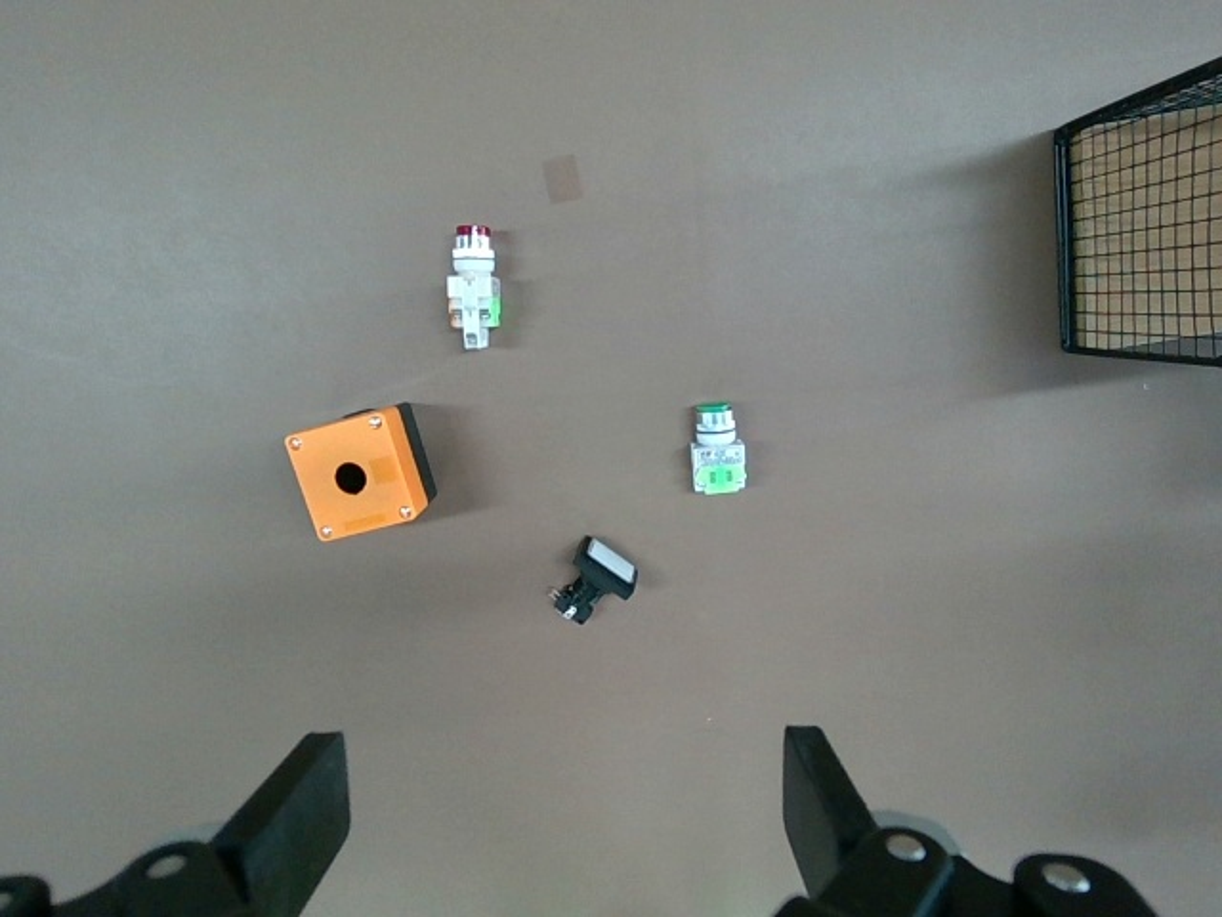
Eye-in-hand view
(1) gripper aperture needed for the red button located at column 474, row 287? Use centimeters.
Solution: Around 3.8 centimeters, I'd say.
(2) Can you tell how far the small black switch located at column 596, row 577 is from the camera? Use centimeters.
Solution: 54.9 centimeters.
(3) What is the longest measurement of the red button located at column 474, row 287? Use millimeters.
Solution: 83 millimeters.
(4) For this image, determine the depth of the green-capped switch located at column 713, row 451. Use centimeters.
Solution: Its depth is about 53.4 centimeters.
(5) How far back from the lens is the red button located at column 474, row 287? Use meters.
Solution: 0.503 meters.
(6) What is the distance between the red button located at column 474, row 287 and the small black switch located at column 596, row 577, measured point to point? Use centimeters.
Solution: I'd say 22.5 centimeters.
